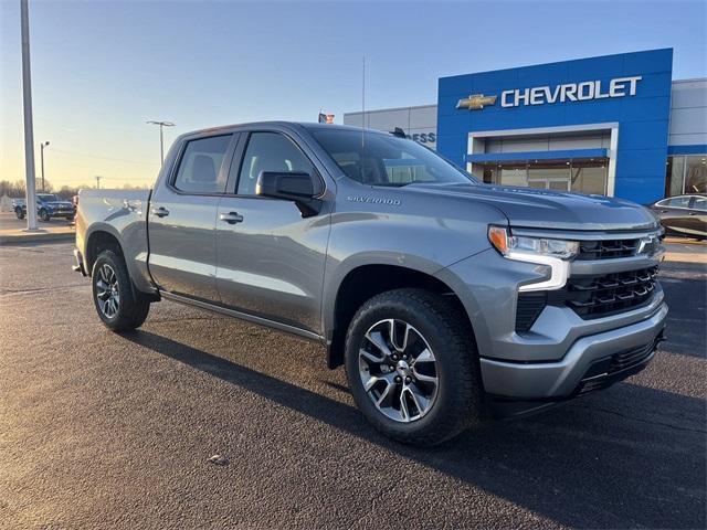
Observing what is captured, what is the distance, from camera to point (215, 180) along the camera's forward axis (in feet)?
14.7

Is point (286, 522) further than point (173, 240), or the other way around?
point (173, 240)

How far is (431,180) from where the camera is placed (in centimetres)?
404

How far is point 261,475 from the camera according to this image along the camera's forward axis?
2.86 meters

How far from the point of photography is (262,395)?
396 cm

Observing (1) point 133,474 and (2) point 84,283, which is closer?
(1) point 133,474

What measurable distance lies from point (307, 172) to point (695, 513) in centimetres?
287

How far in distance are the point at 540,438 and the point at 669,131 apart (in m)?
24.8

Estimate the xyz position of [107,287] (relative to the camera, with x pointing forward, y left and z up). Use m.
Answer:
(5.66, 2.51, -0.23)

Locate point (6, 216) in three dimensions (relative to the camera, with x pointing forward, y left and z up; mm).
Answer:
(40906, 25697, 3554)

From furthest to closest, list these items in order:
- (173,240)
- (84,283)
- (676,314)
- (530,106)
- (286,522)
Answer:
1. (530,106)
2. (84,283)
3. (676,314)
4. (173,240)
5. (286,522)

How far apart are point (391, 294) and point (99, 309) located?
378 cm

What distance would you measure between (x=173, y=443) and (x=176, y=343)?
2164 mm

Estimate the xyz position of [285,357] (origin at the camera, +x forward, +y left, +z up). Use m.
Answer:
(4.89, 0.60, -0.82)

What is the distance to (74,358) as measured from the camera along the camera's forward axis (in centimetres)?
477

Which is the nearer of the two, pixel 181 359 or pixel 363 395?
pixel 363 395

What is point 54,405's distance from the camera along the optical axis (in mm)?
3752

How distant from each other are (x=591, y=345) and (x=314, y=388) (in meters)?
2.10

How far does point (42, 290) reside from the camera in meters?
8.06

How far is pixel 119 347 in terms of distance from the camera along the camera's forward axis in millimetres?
5125

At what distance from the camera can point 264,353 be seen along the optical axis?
4977mm

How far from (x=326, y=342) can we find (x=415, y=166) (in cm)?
155

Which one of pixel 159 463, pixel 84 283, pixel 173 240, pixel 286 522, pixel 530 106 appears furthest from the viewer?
pixel 530 106
